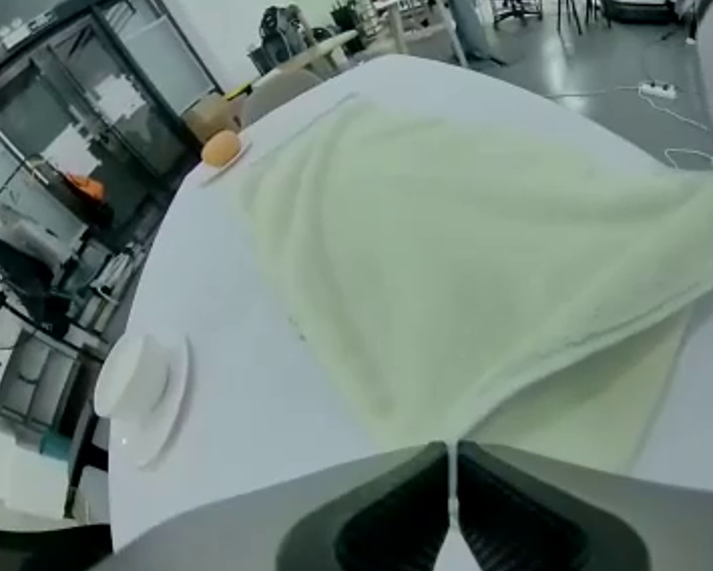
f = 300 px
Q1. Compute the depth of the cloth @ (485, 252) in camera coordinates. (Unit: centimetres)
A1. The camera is 20.5 centimetres from the cloth @ (485, 252).

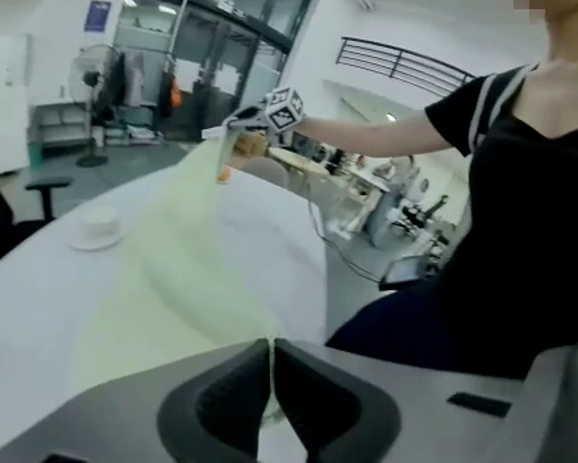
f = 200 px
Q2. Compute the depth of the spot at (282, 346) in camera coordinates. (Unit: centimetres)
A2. The camera is 9.2 centimetres from the spot at (282, 346).

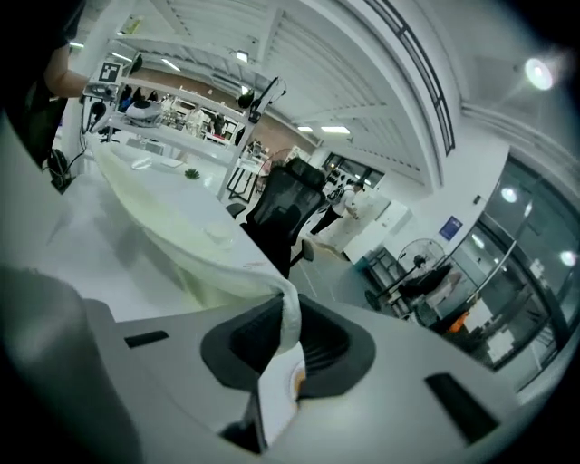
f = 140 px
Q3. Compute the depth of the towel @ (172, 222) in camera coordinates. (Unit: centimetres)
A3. The camera is 35.9 centimetres from the towel @ (172, 222).

